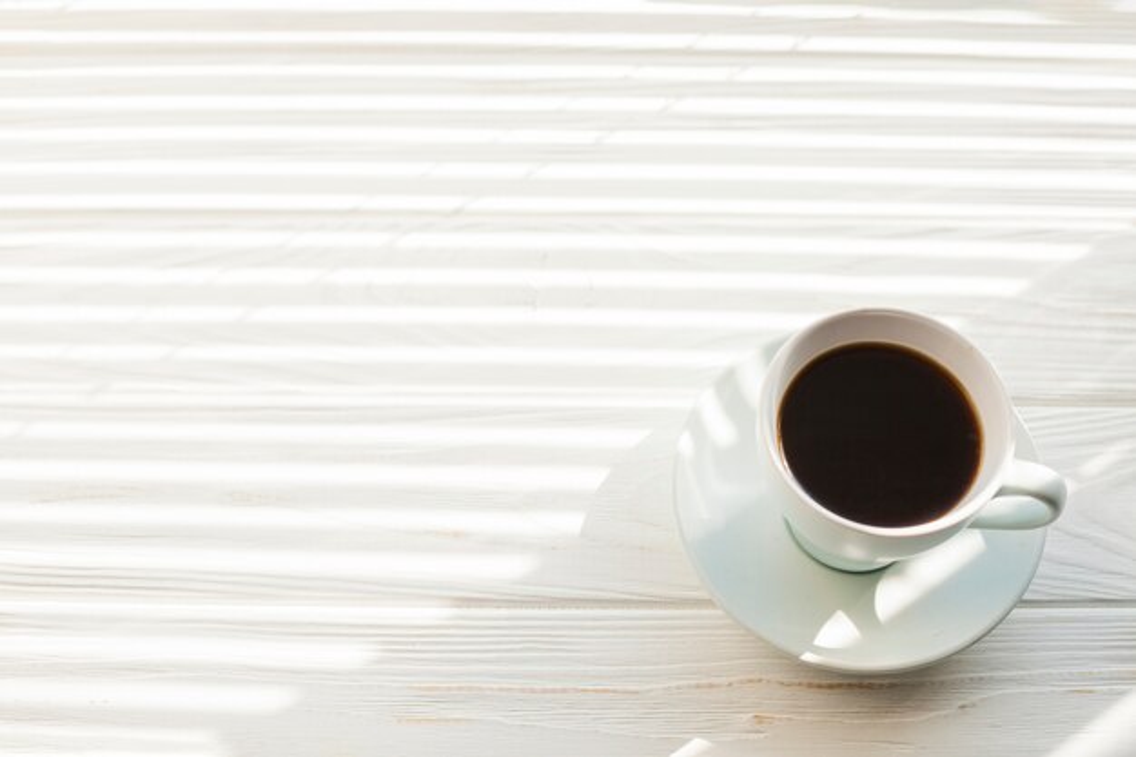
Query: What would you say the width of the cup rim located at (866, 527) is?
Options: 11.1 inches | 6.2 inches | 19.9 inches | 3.5 inches
Result: 3.5 inches
Query: Check whether the saucer rim located at (828, 665) measures more than 2.3 inches from side to side.
Options: No | Yes
Result: Yes
Query: Can I get the width of the black coffee?
Options: 23.7 inches | 11.8 inches | 5.9 inches | 3.0 inches
Result: 3.0 inches
